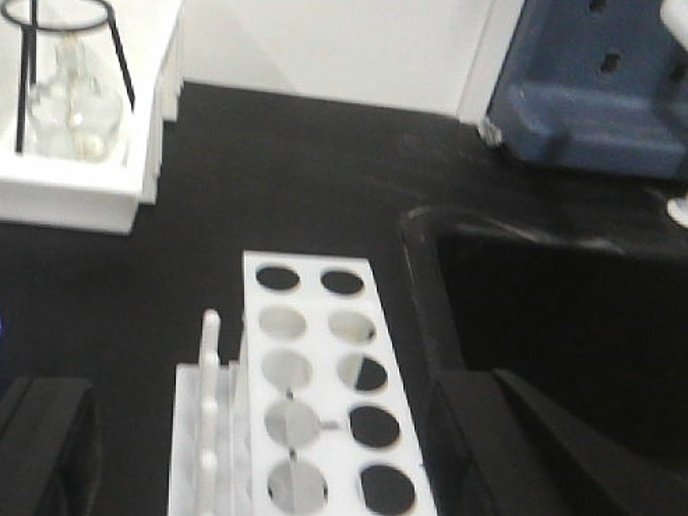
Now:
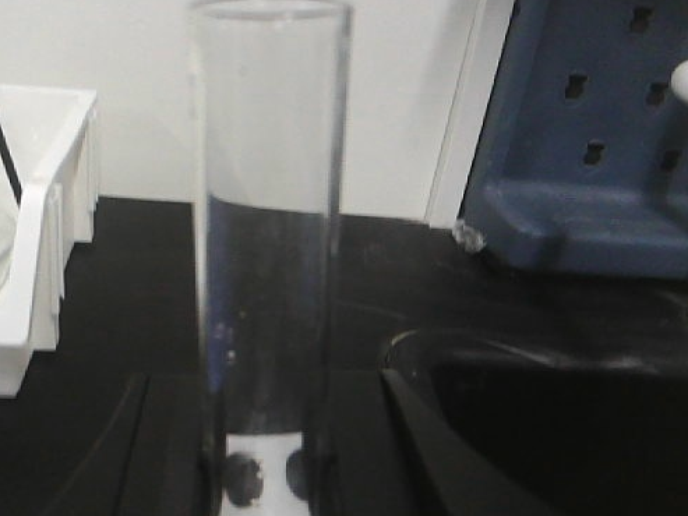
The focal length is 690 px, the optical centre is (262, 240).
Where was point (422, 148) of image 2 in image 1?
[459, 51]
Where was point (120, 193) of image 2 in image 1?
[201, 79]
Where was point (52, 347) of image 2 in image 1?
[152, 201]
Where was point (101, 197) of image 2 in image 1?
[185, 82]
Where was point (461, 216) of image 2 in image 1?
[487, 114]
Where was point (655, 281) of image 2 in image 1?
[645, 178]
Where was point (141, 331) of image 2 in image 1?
[215, 192]
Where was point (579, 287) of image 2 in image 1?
[577, 180]
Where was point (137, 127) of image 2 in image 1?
[214, 21]
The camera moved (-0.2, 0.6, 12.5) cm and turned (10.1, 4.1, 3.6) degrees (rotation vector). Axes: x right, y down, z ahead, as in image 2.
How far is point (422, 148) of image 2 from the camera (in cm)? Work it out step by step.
Same point in image 1: (459, 51)
Lens distortion: small
With the camera's turn undone = (459, 51) rotated by (-10.1, -4.1, -3.6) degrees = (393, 169)
Shift in x = 393 − 422 = -29 px
Pixels from centre = 393 − 262 = 131 px
Depth = (focal length × move right − pixels from centre × move ahead) ÷ shift = (690 × (-0.2) − 131 × 12.5) ÷ (-29) = (-138 − 1637.5) ÷ (-29) = -1775.5 ÷ (-29) = 61.2 cm
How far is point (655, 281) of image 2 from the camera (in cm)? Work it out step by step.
Same point in image 1: (645, 178)
Lens distortion: small
With the camera's turn undone = (645, 178) rotated by (-10.1, -4.1, -3.6) degrees = (581, 278)
Shift in x = 581 − 655 = -74 px
Pixels from centre = 581 − 262 = 319 px
Depth = (focal length × move right − pixels from centre × move ahead) ÷ shift = (690 × (-0.2) − 319 × 12.5) ÷ (-74) = (-138 − 3987.5) ÷ (-74) = -4125.5 ÷ (-74) = 55.8 cm
